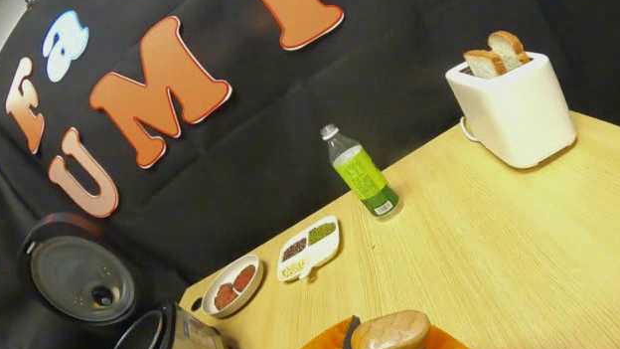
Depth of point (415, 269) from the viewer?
around 36.0 centimetres
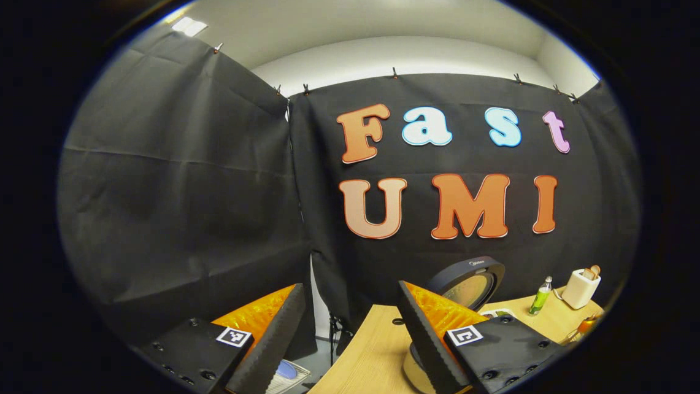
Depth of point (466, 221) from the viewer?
around 73.9 centimetres
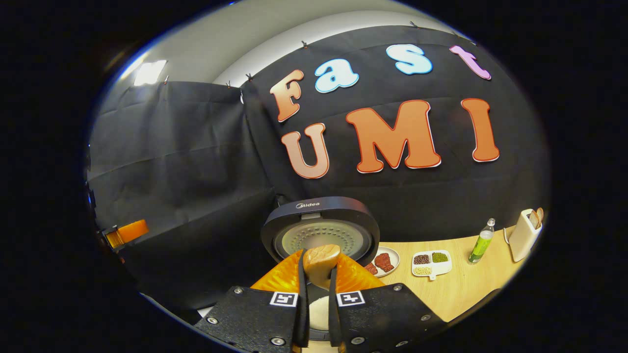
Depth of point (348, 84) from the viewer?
around 55.5 centimetres
